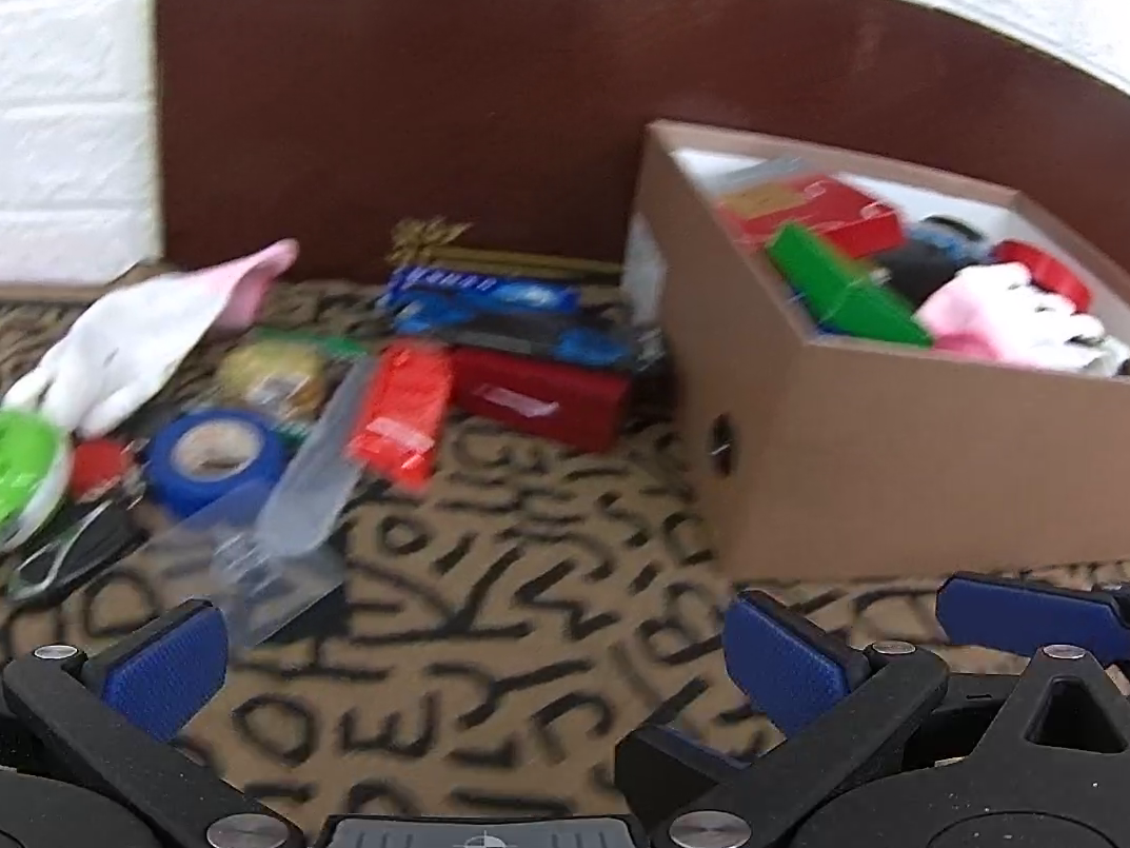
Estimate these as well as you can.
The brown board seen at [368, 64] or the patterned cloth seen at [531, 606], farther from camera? brown board
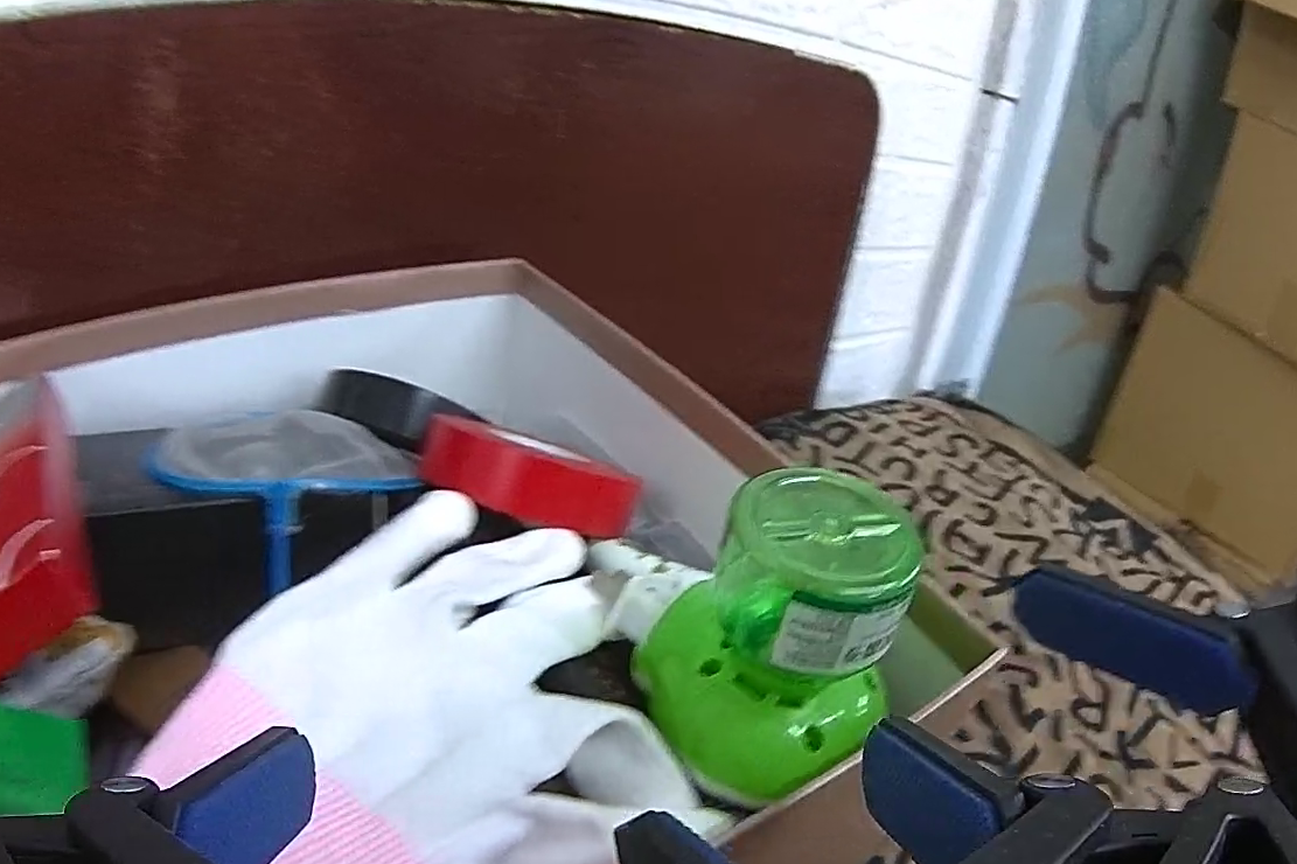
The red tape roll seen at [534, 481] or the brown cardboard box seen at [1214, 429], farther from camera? brown cardboard box
